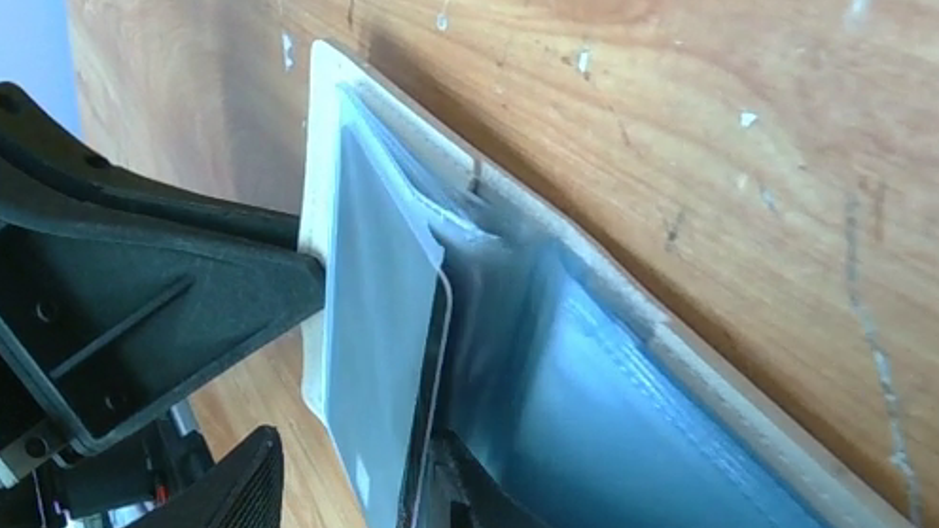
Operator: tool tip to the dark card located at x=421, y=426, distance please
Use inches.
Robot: 0.5 inches
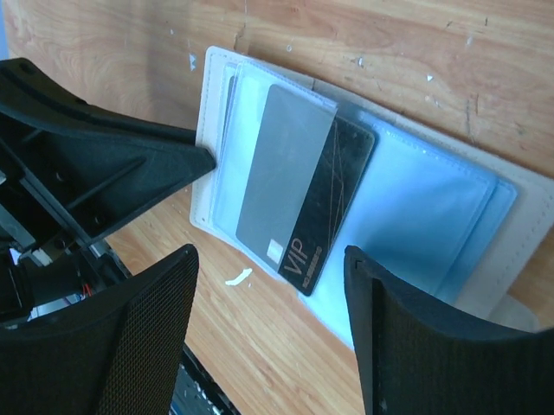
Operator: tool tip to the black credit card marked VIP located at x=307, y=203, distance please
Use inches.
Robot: 1.2 inches
